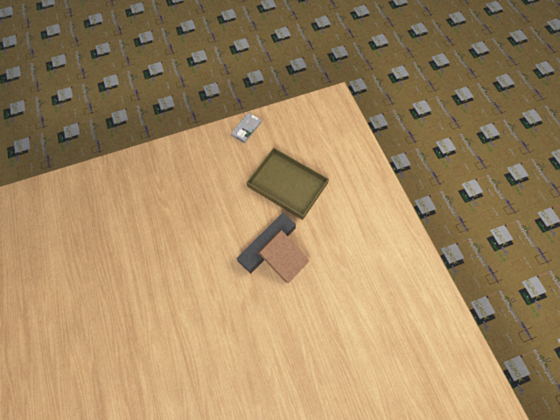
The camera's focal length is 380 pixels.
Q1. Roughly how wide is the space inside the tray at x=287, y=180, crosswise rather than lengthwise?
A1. 0.092 m

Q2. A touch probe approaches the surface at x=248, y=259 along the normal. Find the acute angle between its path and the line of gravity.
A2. 1°

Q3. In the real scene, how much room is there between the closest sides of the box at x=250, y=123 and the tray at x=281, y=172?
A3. 0.063 m

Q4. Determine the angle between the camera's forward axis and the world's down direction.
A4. 23°

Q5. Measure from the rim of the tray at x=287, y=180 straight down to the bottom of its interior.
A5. 0.018 m

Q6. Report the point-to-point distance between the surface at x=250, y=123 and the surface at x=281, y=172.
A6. 0.131 m

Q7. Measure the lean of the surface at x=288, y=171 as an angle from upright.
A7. 90°

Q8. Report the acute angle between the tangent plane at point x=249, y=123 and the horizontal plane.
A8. 1°

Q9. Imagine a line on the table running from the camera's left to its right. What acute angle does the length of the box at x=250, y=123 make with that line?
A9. 57°

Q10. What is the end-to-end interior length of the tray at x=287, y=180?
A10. 0.128 m

